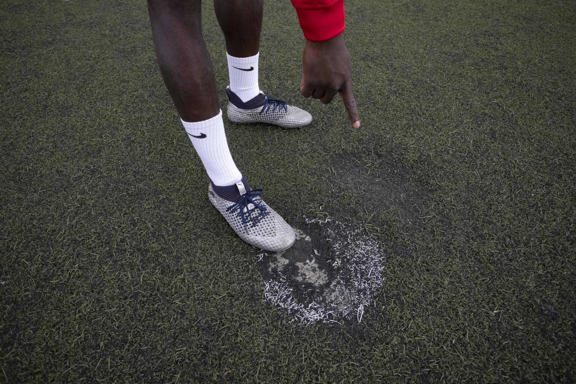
The white sock near (213, 150) has a width of 3 inches.
In reality, the silver soccer cleat near (254, 220) is 4 inches wide.
A string stretched from the white sock near (213, 150) to the navy blue shoe laces near (244, 205) would measure 6 inches.
